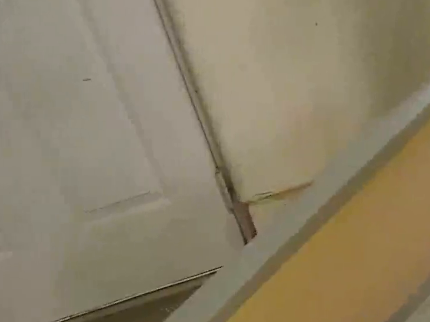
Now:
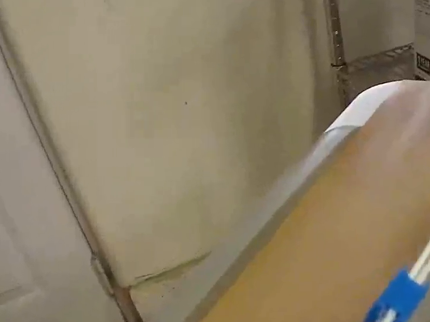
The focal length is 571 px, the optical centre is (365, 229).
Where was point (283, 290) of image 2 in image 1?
[401, 204]
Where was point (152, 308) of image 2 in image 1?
[264, 225]
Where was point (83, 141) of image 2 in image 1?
[214, 57]
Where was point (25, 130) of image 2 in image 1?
[160, 42]
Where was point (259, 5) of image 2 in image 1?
out of view
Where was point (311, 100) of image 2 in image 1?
out of view
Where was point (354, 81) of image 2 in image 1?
out of view
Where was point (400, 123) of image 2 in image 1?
out of view
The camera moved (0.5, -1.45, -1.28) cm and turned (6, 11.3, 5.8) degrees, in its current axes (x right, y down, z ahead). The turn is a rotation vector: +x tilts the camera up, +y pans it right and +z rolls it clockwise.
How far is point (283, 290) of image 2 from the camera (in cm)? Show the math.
Match in image 1: (401, 204)
Lens distortion: small
With the camera's turn undone = (401, 204) rotated by (-6, -11.3, -5.8) degrees = (288, 266)
Parallax in y = 266 - 290 = -24 px
Pixels from centre = 266 - 229 = 37 px
Depth = (focal length * move down - pixels from centre * move ahead) / parallax = (571 * (-1.45) - 37 * (-1.28)) / (-24) = (-827.95 - (-47.36)) / (-24) = -780.59 / (-24) = 32.5 cm
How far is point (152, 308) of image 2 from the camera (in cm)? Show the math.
Match in image 1: (264, 225)
Lens distortion: small
With the camera's turn undone = (264, 225) rotated by (-6, -11.3, -5.8) degrees = (144, 303)
Parallax in x = 144 - 152 = -8 px, too small to triangulate
Depth by eye: about 118.3 cm
